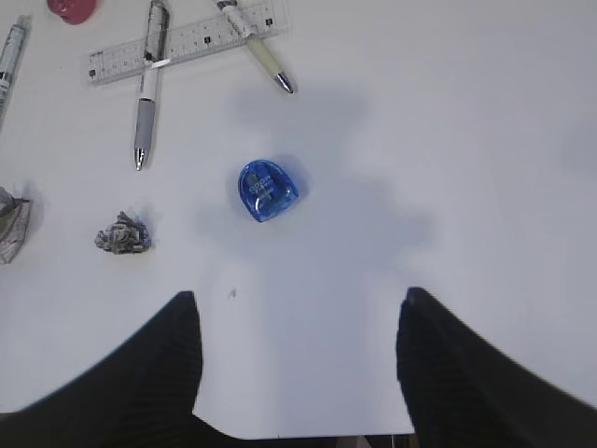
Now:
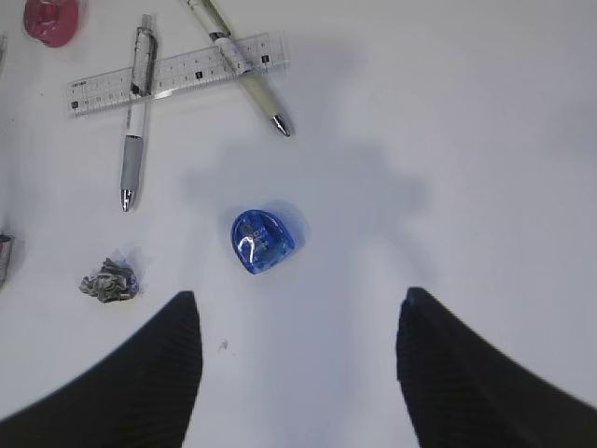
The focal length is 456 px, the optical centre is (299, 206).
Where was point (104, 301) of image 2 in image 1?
[117, 252]
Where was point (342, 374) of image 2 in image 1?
[346, 316]
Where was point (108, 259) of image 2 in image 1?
[122, 213]
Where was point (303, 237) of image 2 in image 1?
[307, 187]
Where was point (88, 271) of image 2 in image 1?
[102, 227]
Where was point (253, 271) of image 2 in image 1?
[259, 218]
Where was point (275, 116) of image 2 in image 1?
[279, 74]
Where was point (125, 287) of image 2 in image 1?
[138, 240]
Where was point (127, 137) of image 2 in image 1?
[140, 100]
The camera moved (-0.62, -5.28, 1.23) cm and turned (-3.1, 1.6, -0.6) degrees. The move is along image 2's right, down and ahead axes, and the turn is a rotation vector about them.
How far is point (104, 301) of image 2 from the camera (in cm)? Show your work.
In image 1: (117, 252)
Lens distortion: small
With the camera's turn undone = (117, 252) rotated by (3.1, -1.6, 0.6) degrees = (102, 226)
Parallax in y = 226 - 301 = -75 px
Pixels from centre = 226 - 206 = 20 px
Depth = (focal length * move down - pixels from centre * move ahead) / parallax = (456 * (-5.28) - 20 * 1.23) / (-75) = (-2407.68 - 24.6) / (-75) = -2432.28 / (-75) = 32.4 cm
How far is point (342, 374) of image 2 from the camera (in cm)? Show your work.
In image 1: (346, 316)
Lens distortion: small
With the camera's turn undone = (346, 316) rotated by (3.1, -1.6, 0.6) degrees = (332, 290)
Parallax in y = 290 - 374 = -84 px
Pixels from centre = 290 - 206 = 84 px
Depth = (focal length * move down - pixels from centre * move ahead) / parallax = (456 * (-5.28) - 84 * 1.23) / (-84) = (-2407.68 - 103.32) / (-84) = -2511 / (-84) = 29.9 cm
